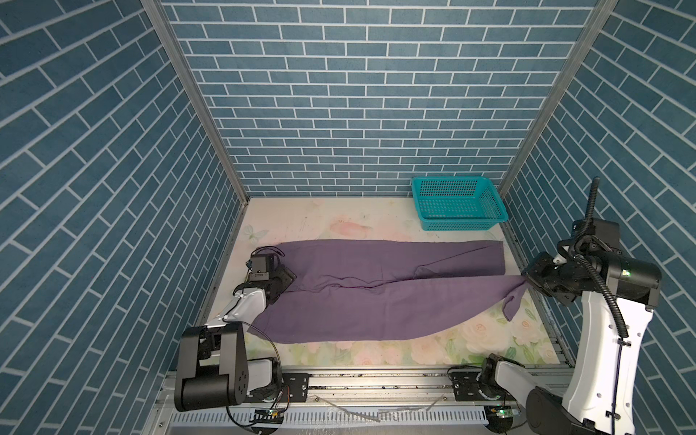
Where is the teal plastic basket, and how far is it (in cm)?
(469, 203), 121.8 cm
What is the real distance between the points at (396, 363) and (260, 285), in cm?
46.5
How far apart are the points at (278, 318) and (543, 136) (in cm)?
113.8
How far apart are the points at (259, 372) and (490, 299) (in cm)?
60.3
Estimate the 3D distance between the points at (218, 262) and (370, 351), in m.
0.687
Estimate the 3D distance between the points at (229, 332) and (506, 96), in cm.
105.2
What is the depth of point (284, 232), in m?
1.119
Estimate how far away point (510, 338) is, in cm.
84.7
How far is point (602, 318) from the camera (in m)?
0.375
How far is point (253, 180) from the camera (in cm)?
119.8
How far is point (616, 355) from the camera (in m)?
0.361
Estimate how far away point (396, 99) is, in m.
0.916
